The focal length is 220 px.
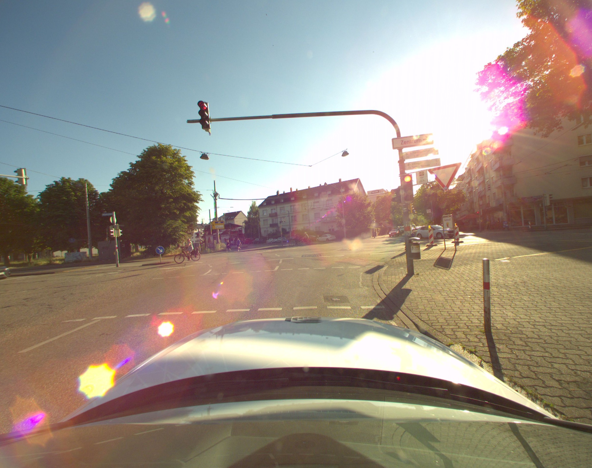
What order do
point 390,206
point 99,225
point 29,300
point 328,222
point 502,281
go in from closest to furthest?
point 502,281 → point 29,300 → point 99,225 → point 328,222 → point 390,206

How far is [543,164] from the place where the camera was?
30.2 m

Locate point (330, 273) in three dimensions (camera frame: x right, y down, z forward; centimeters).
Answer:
(112, 146, 809)

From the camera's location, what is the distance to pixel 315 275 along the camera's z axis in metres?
7.79

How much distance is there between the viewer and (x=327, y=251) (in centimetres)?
1603

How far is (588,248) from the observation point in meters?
8.41

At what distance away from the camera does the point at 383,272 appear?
25.7 ft

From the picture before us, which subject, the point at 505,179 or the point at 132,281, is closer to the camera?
the point at 132,281

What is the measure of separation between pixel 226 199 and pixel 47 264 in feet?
77.5

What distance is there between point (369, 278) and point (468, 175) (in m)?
69.4

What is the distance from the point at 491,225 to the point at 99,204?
64858 mm

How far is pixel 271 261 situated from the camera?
1244 cm

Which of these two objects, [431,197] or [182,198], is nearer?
[182,198]

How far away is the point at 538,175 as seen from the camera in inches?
1203

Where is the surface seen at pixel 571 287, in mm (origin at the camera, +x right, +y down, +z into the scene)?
(5287, 1043, 4312)

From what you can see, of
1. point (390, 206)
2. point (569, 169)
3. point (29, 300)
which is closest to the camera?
point (29, 300)

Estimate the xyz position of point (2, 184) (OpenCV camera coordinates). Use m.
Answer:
(-44.69, -7.19, 33.27)

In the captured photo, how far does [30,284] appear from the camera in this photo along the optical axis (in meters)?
11.3

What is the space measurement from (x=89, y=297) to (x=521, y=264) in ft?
43.8

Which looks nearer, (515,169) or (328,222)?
(515,169)

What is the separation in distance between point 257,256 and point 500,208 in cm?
4038

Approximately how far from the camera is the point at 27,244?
115ft

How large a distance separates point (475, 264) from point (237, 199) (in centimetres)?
2994
